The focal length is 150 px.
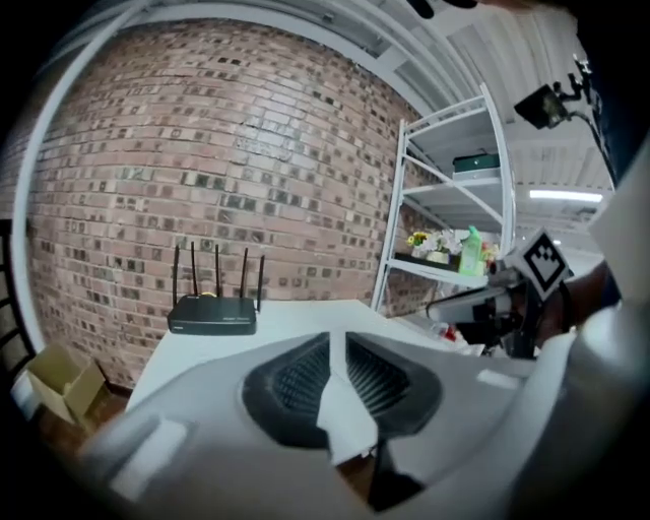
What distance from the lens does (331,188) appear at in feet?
2.248

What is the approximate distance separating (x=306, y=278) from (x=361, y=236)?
1.204 ft

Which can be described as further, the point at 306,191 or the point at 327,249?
the point at 327,249

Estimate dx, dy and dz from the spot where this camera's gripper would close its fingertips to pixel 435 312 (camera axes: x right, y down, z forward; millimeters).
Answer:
(120, 12, 48)

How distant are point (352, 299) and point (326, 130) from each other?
35.54 inches

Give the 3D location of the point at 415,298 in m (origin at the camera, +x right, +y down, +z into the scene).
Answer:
(0.729, 0.336, 1.172)

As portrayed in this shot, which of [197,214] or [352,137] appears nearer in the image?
[197,214]

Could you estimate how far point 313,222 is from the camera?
0.675m

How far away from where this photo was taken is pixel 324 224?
70.0 cm

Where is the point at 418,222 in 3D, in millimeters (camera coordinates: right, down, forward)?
(665, -266, 1031)

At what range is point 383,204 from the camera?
0.844m

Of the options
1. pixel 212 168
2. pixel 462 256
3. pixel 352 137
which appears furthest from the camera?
pixel 352 137

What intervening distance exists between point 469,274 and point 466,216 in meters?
0.587

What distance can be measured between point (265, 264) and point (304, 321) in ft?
0.918

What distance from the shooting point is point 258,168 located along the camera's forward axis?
0.528 meters

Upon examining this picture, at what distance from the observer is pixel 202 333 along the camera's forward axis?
0.308 m

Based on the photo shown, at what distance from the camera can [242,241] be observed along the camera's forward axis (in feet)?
1.806

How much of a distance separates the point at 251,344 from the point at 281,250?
1.273ft

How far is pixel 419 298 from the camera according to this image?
1.205m

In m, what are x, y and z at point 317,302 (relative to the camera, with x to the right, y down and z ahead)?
(-0.059, 0.213, 0.724)

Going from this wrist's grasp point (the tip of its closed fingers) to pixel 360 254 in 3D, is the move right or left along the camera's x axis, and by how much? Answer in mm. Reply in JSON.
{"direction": "right", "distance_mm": 158}

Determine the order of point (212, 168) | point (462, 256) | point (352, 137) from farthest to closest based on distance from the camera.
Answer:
point (352, 137), point (462, 256), point (212, 168)

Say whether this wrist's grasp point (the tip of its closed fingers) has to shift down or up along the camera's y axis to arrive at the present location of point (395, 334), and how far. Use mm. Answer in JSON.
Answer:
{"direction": "down", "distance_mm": 236}

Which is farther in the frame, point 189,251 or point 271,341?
point 189,251

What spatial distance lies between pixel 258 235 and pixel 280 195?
0.187 metres

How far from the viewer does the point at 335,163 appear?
0.671 meters

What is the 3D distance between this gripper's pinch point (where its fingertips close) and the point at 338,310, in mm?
597
